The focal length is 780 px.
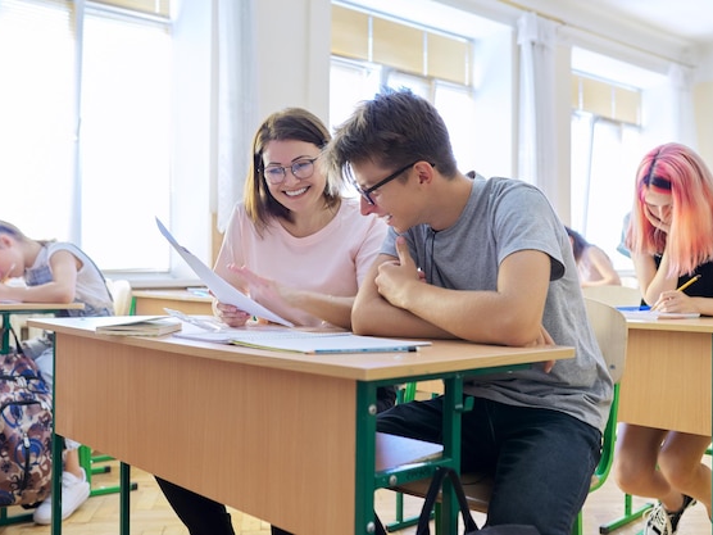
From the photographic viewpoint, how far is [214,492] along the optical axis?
131 cm

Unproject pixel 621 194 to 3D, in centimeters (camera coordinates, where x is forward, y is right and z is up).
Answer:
(767, 259, 71)

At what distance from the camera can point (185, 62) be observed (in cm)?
431

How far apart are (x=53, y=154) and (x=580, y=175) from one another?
4854 millimetres

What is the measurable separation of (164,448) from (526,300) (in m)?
0.71

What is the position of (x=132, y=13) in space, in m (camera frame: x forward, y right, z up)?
(4.20, -1.21, 1.37)

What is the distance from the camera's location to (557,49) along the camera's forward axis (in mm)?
6167

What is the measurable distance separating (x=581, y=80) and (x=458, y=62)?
166 cm

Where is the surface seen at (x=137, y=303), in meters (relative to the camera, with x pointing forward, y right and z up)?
(3.73, -1.05, -0.17)

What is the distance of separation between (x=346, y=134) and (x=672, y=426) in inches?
51.3

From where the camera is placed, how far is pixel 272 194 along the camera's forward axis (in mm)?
1888

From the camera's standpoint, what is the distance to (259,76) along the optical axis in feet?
13.9

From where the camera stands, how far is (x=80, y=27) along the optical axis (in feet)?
12.7

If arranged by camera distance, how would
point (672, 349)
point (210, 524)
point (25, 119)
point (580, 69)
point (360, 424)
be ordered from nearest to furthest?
point (360, 424) → point (210, 524) → point (672, 349) → point (25, 119) → point (580, 69)

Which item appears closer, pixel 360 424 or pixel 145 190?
pixel 360 424

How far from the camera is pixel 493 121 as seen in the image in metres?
6.01

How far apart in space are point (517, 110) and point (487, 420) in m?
4.86

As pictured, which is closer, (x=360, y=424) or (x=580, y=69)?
(x=360, y=424)

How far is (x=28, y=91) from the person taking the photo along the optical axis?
12.2ft

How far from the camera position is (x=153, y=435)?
4.83 feet

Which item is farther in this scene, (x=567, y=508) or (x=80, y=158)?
(x=80, y=158)

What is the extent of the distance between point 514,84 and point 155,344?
505cm

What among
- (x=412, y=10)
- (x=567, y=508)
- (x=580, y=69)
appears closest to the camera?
(x=567, y=508)
